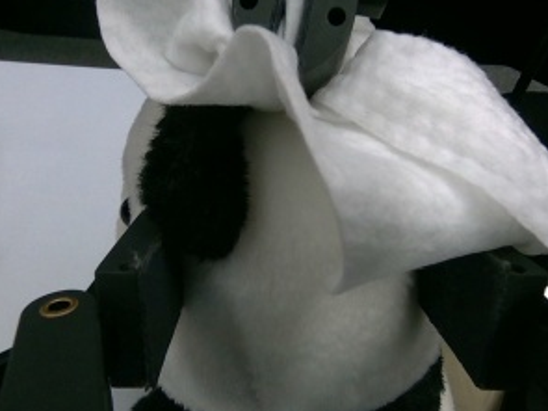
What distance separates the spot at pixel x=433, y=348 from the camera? 97 millimetres
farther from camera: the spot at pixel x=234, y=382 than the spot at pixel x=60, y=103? no
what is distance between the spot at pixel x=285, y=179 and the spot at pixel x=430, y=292 40 millimetres
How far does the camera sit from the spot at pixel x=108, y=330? 70 millimetres
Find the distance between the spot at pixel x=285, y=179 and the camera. 90 millimetres
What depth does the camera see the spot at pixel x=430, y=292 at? 89 millimetres
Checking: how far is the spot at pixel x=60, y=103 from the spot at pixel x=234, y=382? 393 millimetres
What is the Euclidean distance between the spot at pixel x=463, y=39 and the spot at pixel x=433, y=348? 1413 millimetres
